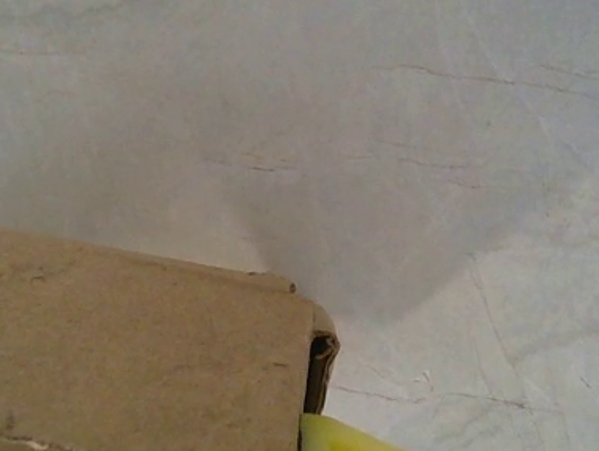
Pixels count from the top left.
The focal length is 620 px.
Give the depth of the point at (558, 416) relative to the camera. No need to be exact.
Somewhere near 22 centimetres.
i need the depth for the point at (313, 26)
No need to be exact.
Depth: 22 centimetres.
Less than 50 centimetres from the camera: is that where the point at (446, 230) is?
yes
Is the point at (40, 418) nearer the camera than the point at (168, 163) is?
yes
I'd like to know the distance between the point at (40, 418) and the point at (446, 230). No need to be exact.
Straight line: 17 centimetres.
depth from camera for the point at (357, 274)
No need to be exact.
It's roughly 23 centimetres from the lens.
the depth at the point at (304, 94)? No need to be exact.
That's 22 centimetres.
